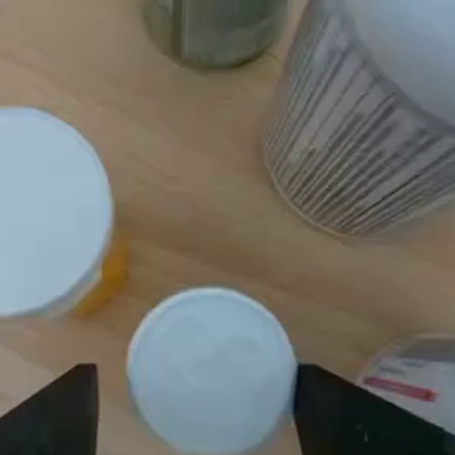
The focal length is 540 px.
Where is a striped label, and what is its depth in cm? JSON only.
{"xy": [355, 135], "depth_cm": 10.9}
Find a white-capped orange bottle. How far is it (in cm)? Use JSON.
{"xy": [5, 212], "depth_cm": 10.9}
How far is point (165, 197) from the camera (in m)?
0.180
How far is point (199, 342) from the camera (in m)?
0.104
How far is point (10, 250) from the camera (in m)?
0.108
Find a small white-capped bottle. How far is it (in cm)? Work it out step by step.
Location: (209, 370)
Edges: (126, 361), (293, 382)
Size in the image = √((293 - 126)² + (382 - 361)²) = 168 px
Actual size ≈ 3.2 cm
Distance = focal length · actual size / size in the image = 540 · 3.2 / 168 = 10.3 cm
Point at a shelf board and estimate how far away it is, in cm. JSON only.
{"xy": [172, 172], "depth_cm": 18.0}
